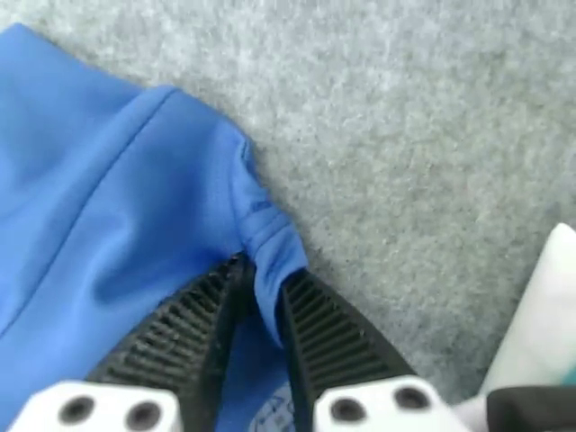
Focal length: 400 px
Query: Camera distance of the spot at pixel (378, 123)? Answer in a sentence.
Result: It's roughly 12.4 cm from the lens.
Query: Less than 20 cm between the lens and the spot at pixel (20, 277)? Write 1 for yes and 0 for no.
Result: 1
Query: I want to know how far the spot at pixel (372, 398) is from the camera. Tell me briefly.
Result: Estimated at 7.5 cm.
